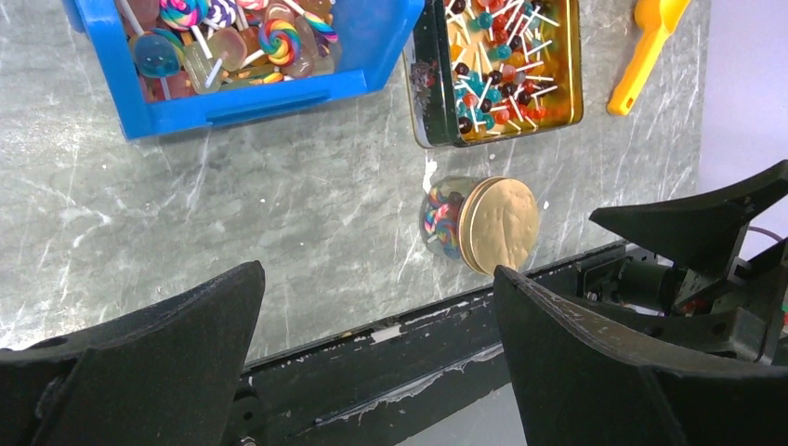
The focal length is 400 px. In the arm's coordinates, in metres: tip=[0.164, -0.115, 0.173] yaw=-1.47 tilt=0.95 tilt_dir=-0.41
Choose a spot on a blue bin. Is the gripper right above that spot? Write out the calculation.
Blue bin: pixel (373, 22)
Where the gripper would land: (253, 229)
Error right in the image ≈ 0.050 m
Error up in the image ≈ 0.128 m
Image right, in the arm's axes = (cos(yaw), sin(yaw)) = (cos(-1.47), sin(-1.47)) = (0.101, -0.995)
Image up, in the arm's axes = (-sin(yaw), cos(yaw)) = (0.995, 0.101)
Move = error right · image right + error up · image up = 0.050 · (0.101, -0.995) + 0.128 · (0.995, 0.101) = (0.132, -0.037) m
New position = tip + move = (0.164, -0.115) + (0.132, -0.037) = (0.296, -0.152) m
Distance to move = √(0.132² + (-0.037)²) = 0.137 m
Lined up (within 0.02 m)? 0.137 ≥ 0.02, so no
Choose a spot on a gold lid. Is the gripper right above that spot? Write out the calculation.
Gold lid: pixel (499, 216)
Where the gripper would land: (253, 229)
Error right in the image ≈ 0.179 m
Error up in the image ≈ 0.008 m
Image right, in the arm's axes = (cos(yaw), sin(yaw)) = (cos(-1.47), sin(-1.47)) = (0.101, -0.995)
Image up, in the arm's axes = (-sin(yaw), cos(yaw)) = (0.995, 0.101)
Move = error right · image right + error up · image up = 0.179 · (0.101, -0.995) + 0.008 · (0.995, 0.101) = (0.026, -0.177) m
New position = tip + move = (0.164, -0.115) + (0.026, -0.177) = (0.190, -0.292) m
Distance to move = √(0.026² + (-0.177)²) = 0.179 m
Lined up (within 0.02 m)? 0.179 ≥ 0.02, so no
